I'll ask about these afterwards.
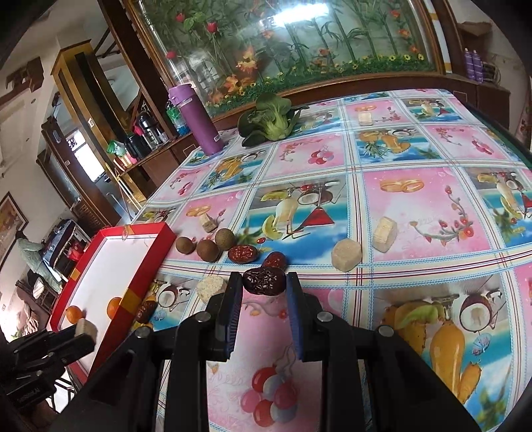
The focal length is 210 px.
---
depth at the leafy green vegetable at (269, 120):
37.3 cm
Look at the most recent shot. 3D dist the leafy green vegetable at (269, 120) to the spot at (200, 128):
21.6 cm
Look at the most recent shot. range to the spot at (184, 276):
22.1 cm
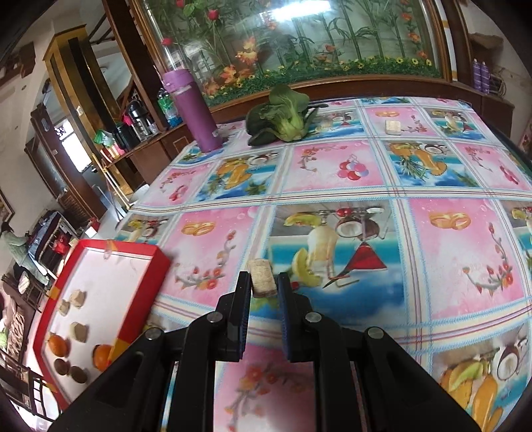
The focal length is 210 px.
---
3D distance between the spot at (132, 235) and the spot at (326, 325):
33.6 cm
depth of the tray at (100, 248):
26.9 cm
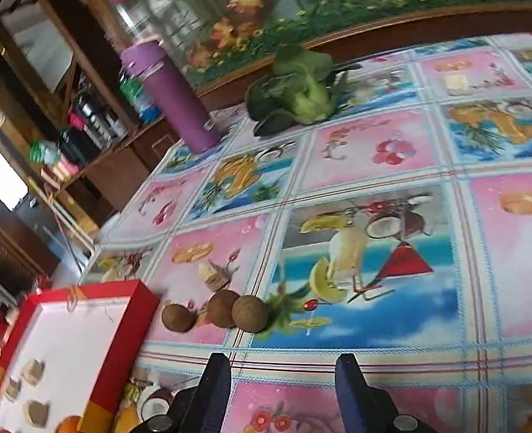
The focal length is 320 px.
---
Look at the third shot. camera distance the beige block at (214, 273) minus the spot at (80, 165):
-134.6 cm
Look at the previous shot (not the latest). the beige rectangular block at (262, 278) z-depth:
11.9 cm
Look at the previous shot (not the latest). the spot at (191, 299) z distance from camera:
17.9 cm
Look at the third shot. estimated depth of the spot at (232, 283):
24.3 cm
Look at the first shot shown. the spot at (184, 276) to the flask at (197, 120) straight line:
42.6 cm
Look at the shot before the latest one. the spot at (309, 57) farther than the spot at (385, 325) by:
77.4 cm
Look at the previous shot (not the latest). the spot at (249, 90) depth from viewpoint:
107.0 cm
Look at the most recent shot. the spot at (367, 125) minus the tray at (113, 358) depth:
13.0 cm
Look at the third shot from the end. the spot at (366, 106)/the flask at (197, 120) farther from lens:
the flask at (197, 120)
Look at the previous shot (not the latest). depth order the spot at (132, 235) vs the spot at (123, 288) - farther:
the spot at (132, 235)
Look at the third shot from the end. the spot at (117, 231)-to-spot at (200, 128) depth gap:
14.1 cm
